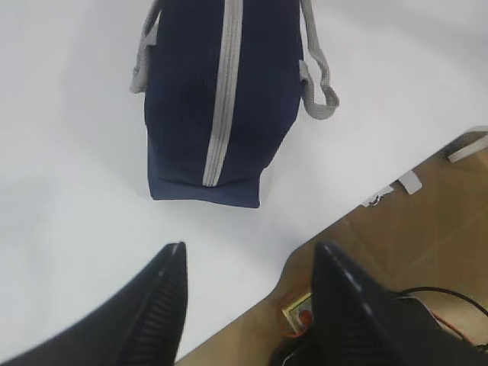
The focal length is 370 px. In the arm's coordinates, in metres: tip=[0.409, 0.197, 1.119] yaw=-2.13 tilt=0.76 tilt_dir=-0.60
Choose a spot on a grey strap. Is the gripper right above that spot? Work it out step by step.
Grey strap: pixel (319, 110)
Where the gripper would land: (234, 309)
Error right in the picture ≈ 0.081 m
Error up in the picture ≈ 0.186 m
Picture right, in the arm's axes = (cos(yaw), sin(yaw)) = (cos(-2.13), sin(-2.13)) = (-0.531, -0.848)
Picture up, in the arm's axes = (-sin(yaw), cos(yaw)) = (0.848, -0.531)
Move = error right × picture right + error up × picture up = 0.081 × (-0.531, -0.848) + 0.186 × (0.848, -0.531) = (0.115, -0.167) m
Goal = tip + move = (0.409, 0.197) + (0.115, -0.167) = (0.524, 0.030) m
Length of the move = √(0.115² + (-0.167)²) = 0.203 m
Lined up (within 0.02 m)? 0.203 ≥ 0.02, so no
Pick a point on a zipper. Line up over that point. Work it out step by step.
Zipper: pixel (227, 72)
Where the gripper would land: (234, 309)
Error right in the picture ≈ -0.012 m
Error up in the picture ≈ 0.153 m
Picture right, in the arm's axes = (cos(yaw), sin(yaw)) = (cos(-2.13), sin(-2.13)) = (-0.531, -0.848)
Picture up, in the arm's axes = (-sin(yaw), cos(yaw)) = (0.848, -0.531)
Move = error right × picture right + error up × picture up = -0.012 × (-0.531, -0.848) + 0.153 × (0.848, -0.531) = (0.136, -0.071) m
Goal = tip + move = (0.409, 0.197) + (0.136, -0.071) = (0.545, 0.126) m
Length of the move = √(0.136² + (-0.071)²) = 0.153 m
Already lined up (within 0.02 m)? 0.153 ≥ 0.02, so no
